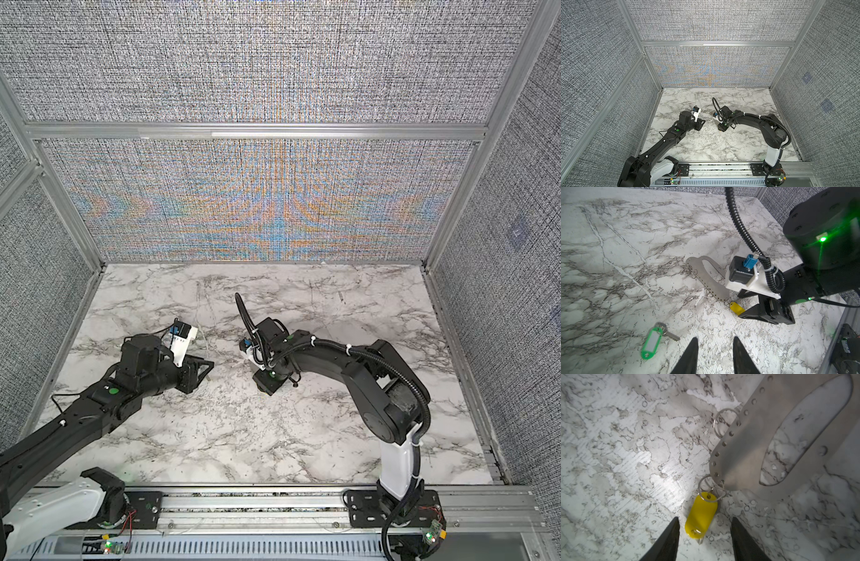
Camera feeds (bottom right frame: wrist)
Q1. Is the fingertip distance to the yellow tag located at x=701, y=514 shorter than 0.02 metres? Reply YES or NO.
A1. YES

